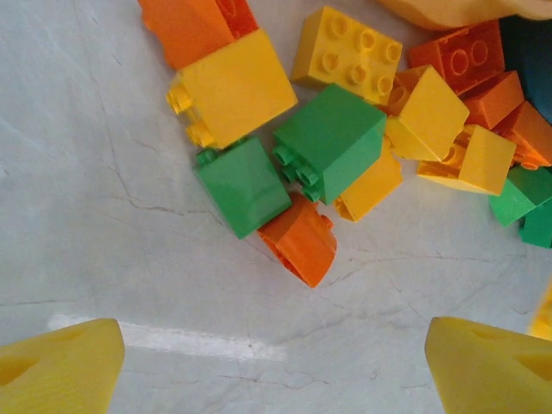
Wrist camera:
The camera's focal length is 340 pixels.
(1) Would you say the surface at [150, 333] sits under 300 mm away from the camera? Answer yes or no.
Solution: Yes.
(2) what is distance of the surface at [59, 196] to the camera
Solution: Around 140 mm.
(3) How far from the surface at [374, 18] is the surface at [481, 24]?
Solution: Around 59 mm.
